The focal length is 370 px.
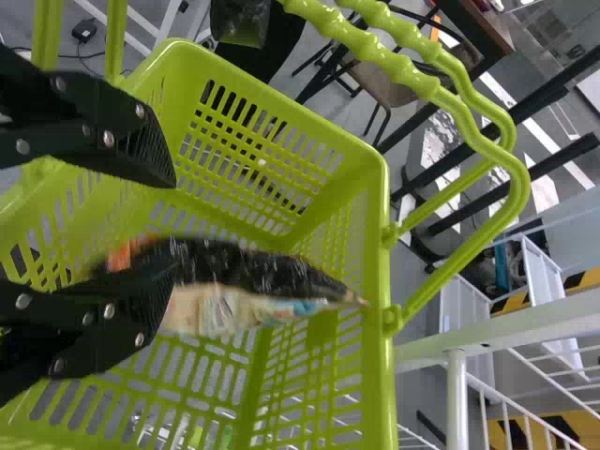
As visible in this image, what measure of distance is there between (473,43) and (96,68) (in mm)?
1275

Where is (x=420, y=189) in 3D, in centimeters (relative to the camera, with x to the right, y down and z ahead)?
(67.2, -19.1, 213.6)

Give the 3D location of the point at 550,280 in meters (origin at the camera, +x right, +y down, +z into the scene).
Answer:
(1.059, 0.250, 1.573)

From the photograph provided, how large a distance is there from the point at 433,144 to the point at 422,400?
180.3cm

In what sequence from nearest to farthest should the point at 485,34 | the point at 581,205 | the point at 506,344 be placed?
the point at 506,344 → the point at 485,34 → the point at 581,205

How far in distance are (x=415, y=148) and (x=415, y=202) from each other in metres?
0.587

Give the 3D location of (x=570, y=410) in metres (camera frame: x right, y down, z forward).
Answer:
(0.989, 0.699, 1.362)

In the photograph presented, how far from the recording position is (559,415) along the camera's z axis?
139.8 centimetres

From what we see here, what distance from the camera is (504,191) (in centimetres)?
175.3

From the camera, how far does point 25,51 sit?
1.201 meters

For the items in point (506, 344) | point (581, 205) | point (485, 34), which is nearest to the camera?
point (506, 344)

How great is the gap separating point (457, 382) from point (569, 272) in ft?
6.182

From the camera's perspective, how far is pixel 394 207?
1981 millimetres

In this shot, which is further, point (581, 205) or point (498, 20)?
point (581, 205)

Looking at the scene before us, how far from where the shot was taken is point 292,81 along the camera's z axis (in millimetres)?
1982

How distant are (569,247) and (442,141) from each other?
1253mm

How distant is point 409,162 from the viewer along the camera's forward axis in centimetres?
234.8

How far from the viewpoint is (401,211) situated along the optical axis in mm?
1984

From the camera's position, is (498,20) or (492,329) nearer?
(492,329)

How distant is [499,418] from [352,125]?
1623 mm

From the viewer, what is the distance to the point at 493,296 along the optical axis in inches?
79.60

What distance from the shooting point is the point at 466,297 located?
1.864 metres

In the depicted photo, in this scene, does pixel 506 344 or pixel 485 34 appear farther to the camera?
pixel 485 34
